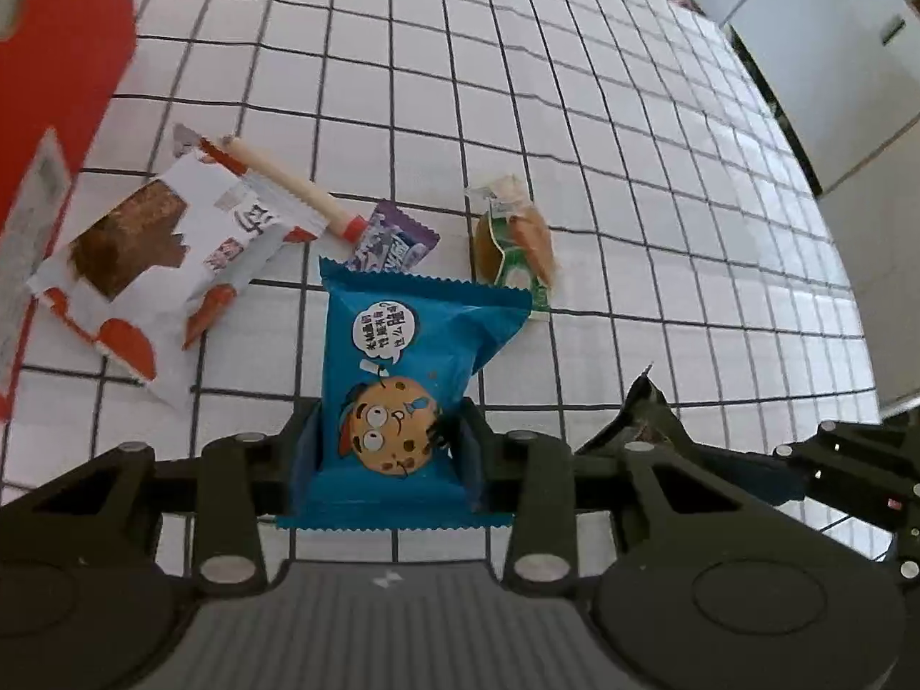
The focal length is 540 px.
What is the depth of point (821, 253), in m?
0.347
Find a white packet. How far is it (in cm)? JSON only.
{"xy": [163, 265], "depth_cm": 17.2}
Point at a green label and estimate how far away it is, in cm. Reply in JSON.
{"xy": [508, 247], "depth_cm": 21.0}
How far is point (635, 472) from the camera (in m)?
0.078
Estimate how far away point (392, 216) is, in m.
0.215
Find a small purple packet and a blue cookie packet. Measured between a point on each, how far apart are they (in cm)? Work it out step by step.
Small purple packet: pixel (391, 248), depth ≈ 21.5 cm
Blue cookie packet: pixel (403, 379), depth ≈ 13.0 cm
Offset across the image ≈ 3.8 cm
Depth offset = 21.5 - 13.0 = 8.5 cm
Distance = sqrt(offset across the image^2 + depth offset^2) = sqrt(3.8^2 + 8.5^2) = 9.3 cm
